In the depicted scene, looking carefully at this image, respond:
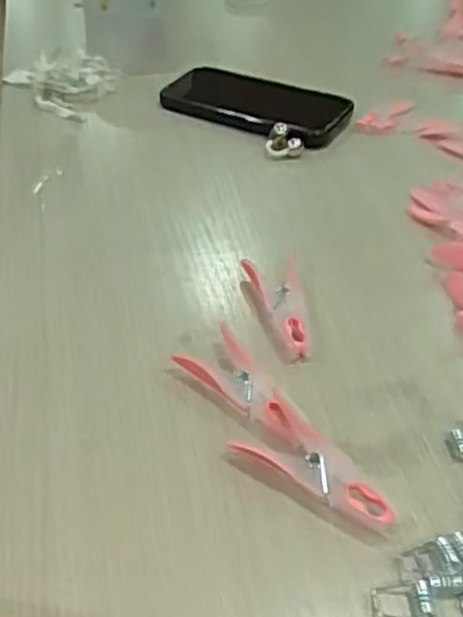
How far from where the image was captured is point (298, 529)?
27.7 cm

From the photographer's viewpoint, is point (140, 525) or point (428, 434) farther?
point (428, 434)

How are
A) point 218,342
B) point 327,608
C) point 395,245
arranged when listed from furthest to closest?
1. point 395,245
2. point 218,342
3. point 327,608

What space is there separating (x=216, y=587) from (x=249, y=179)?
30.4 centimetres

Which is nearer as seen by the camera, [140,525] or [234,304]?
[140,525]

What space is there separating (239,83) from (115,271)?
0.230 metres

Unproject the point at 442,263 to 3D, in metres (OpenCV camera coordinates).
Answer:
(0.129, -0.027, 0.415)

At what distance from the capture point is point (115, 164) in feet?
1.636

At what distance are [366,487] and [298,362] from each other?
8.7 centimetres

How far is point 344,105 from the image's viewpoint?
55.1 cm

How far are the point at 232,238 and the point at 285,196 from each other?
6.8 cm

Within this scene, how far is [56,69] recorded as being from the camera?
0.549 metres

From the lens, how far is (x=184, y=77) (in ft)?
1.879

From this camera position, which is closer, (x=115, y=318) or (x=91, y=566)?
(x=91, y=566)

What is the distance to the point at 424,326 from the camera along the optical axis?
1.272ft

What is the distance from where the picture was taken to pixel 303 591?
0.256m

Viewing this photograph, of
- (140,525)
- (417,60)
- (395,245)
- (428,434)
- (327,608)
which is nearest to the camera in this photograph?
(327,608)

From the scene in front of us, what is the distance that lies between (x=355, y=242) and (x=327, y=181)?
2.76 inches

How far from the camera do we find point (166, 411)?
32.6 cm

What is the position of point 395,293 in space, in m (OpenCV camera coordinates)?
(0.100, -0.008, 0.411)

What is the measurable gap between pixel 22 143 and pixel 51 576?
13.10 inches

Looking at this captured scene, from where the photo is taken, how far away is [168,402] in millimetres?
330

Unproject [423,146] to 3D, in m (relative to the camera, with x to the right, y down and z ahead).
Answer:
(0.146, -0.122, 0.525)
